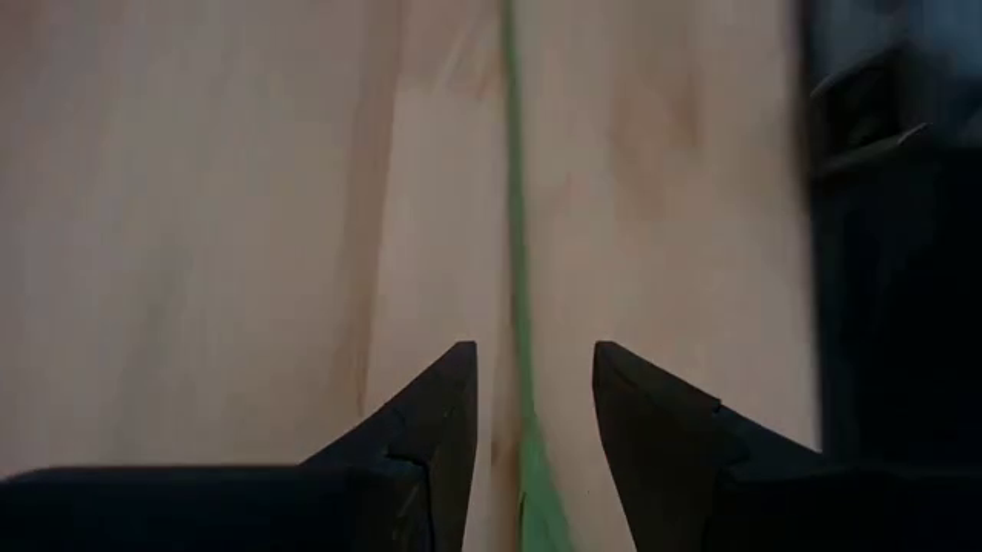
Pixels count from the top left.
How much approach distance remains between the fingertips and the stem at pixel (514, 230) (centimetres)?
10.1 centimetres
